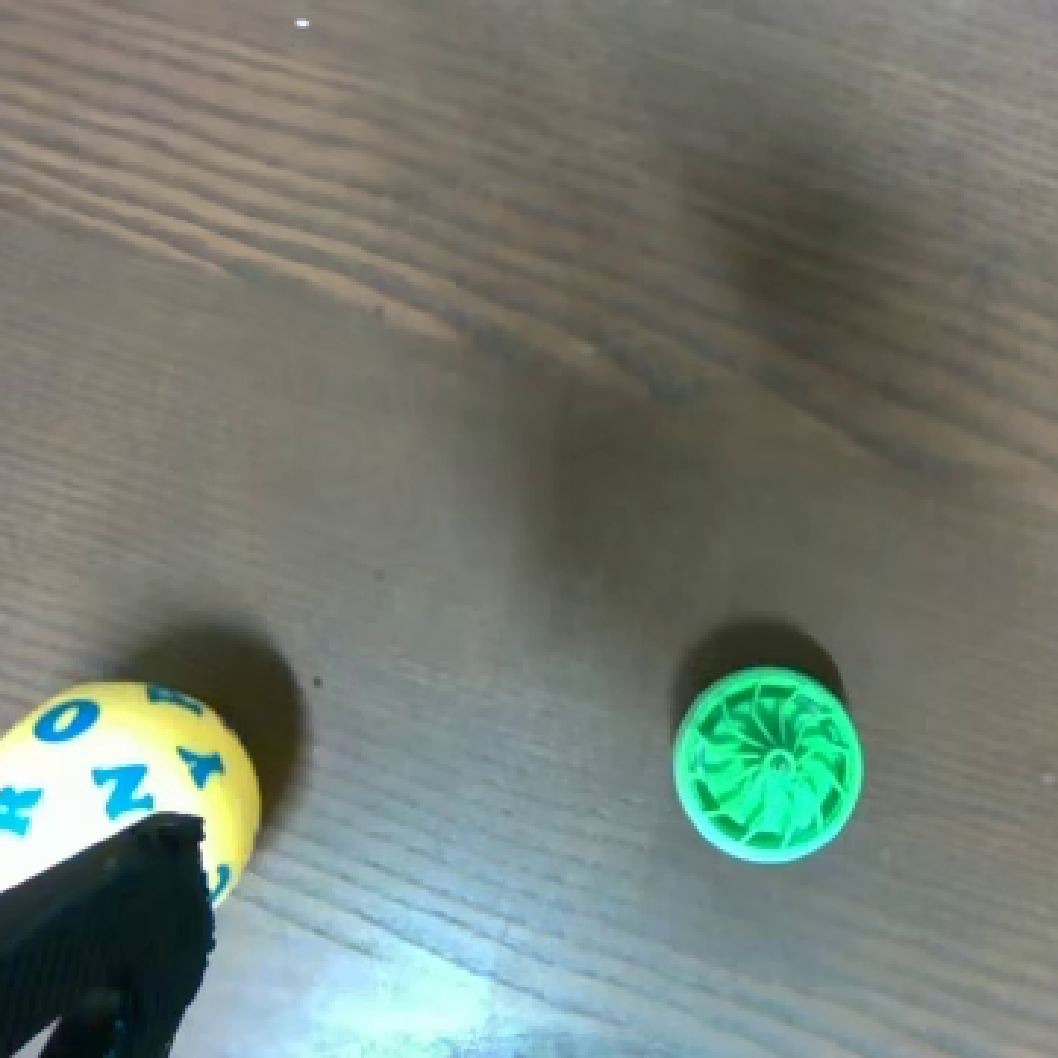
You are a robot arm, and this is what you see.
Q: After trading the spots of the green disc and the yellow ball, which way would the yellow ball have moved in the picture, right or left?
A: right
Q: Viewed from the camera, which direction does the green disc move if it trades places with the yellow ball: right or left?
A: left
